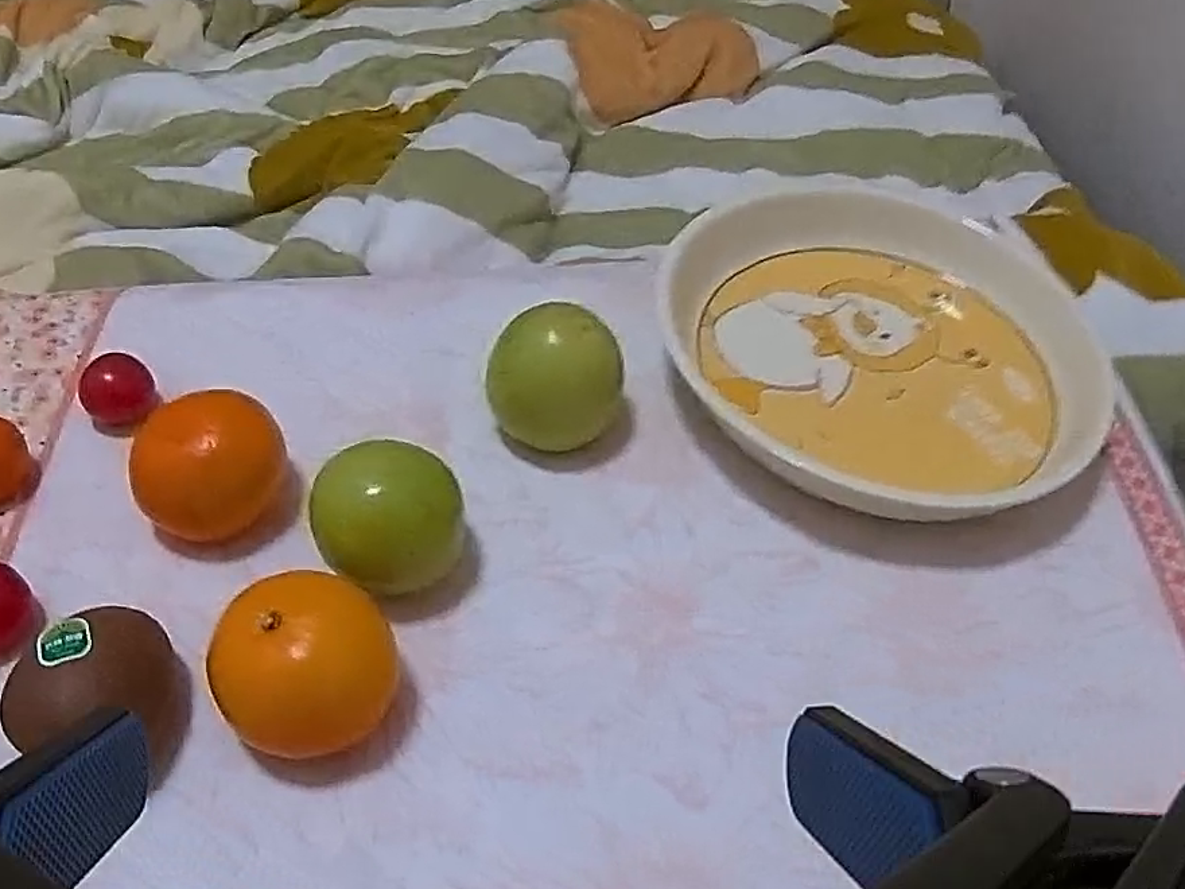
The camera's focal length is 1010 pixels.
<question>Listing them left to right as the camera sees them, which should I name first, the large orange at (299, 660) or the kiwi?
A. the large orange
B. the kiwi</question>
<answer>B.</answer>
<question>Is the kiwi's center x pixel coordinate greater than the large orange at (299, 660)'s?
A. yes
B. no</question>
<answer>B.</answer>
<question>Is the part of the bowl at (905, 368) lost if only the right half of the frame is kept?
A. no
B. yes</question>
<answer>A.</answer>
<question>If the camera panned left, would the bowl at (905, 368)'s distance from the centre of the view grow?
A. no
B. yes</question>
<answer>B.</answer>
